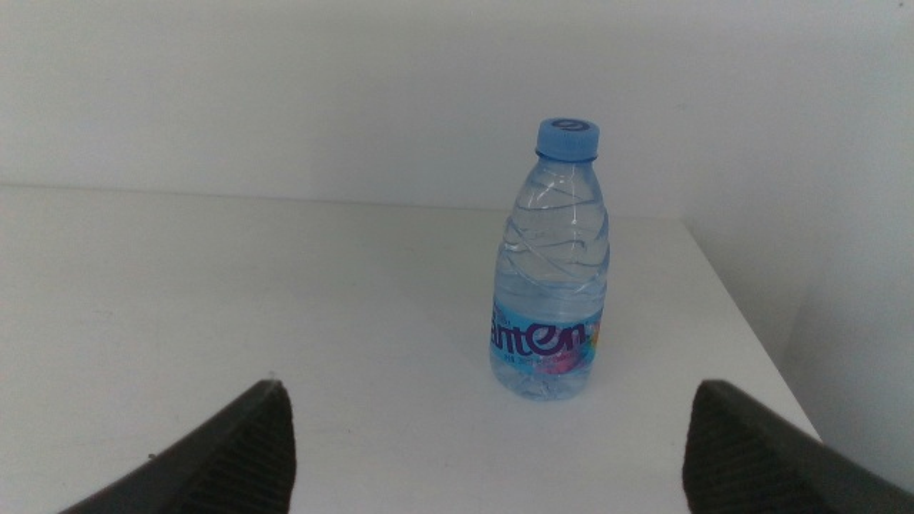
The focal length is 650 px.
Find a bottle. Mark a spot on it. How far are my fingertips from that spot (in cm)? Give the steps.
Where the fingertips would meet: pixel (492, 429), depth ≈ 11.9 cm
Bottle: pixel (553, 250), depth ≈ 35.2 cm
Forward = object depth − fingertip depth = 35.2 − 11.9 = 23.3 cm
Right of the fingertips ≈ 4.6 cm
Down from the fingertips ≈ -3.5 cm
Distance = √(forward² + right² + down²) = √(23.3² + 4.6² + (-3.5)²) = 24.0 cm
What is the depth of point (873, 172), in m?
0.57
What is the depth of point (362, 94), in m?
0.60
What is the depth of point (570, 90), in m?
0.59
